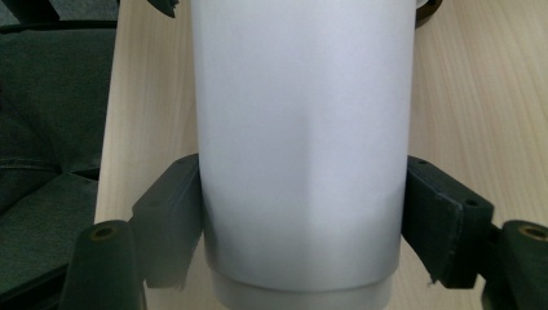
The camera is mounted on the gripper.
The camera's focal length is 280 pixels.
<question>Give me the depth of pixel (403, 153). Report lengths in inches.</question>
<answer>3.1 inches.</answer>
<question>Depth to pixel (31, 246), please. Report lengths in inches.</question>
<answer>10.3 inches.</answer>
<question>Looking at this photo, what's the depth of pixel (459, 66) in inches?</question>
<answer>10.0 inches.</answer>
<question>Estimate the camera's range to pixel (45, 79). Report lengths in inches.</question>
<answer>12.0 inches.</answer>
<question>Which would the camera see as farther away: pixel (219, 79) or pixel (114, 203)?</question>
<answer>Pixel (114, 203).</answer>
